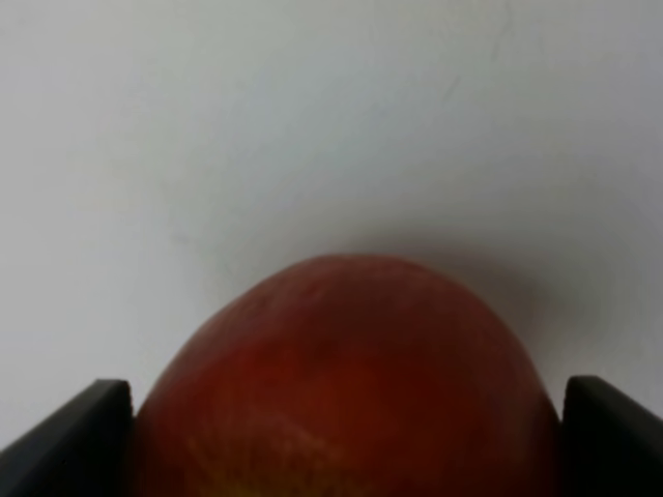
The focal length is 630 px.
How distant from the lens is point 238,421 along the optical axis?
8.7cm

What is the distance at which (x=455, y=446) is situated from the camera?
86 mm

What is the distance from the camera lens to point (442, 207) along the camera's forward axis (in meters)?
0.15

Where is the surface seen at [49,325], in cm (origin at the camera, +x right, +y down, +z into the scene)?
(-8.0, 2.1, 17.9)

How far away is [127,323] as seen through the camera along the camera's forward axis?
17.5 centimetres

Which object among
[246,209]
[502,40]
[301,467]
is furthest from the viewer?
[246,209]

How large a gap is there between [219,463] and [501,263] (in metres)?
0.09

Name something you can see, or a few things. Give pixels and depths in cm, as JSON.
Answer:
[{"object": "red apple", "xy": [341, 393], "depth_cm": 8.6}]

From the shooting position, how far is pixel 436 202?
15.1 centimetres

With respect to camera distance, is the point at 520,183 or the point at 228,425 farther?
the point at 520,183

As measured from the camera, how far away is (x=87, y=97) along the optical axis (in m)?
0.16

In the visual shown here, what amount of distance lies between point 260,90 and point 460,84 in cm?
4.6

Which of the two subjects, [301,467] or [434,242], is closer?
[301,467]

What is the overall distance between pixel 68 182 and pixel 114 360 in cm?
5.1

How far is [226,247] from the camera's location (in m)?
0.16

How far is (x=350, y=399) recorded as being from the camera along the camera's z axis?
8.6 centimetres

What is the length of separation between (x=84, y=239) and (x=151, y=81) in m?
0.05

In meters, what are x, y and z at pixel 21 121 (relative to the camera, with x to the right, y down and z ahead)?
(-0.080, -0.033, 0.163)
